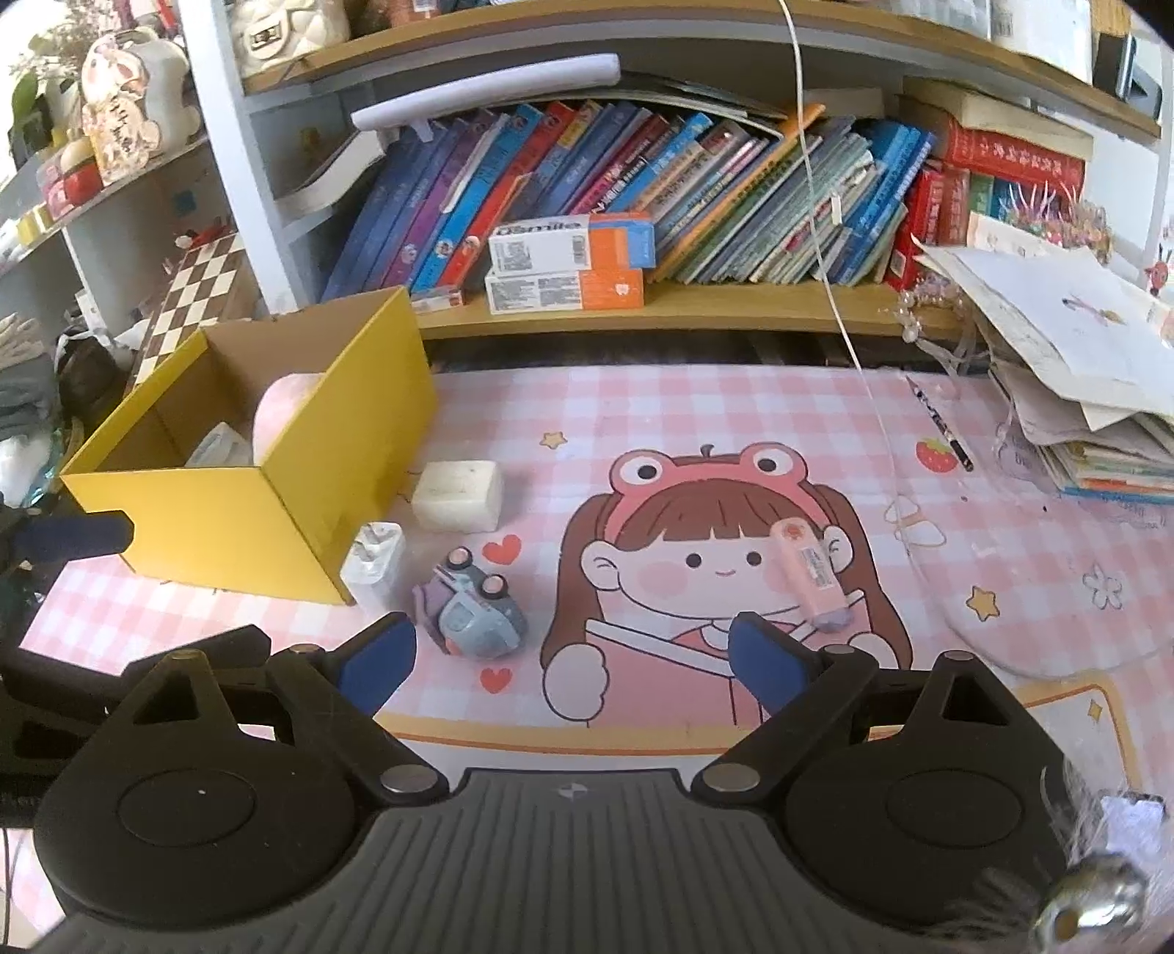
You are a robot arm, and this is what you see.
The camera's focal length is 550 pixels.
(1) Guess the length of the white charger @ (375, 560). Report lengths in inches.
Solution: Roughly 2.0 inches
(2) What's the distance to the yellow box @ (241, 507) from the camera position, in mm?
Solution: Roughly 262 millimeters
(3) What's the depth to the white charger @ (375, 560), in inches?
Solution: Roughly 11.0 inches
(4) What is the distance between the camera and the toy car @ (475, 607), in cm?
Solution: Roughly 26.6 centimeters
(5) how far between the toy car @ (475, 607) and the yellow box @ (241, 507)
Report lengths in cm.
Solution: Roughly 14.1 centimeters
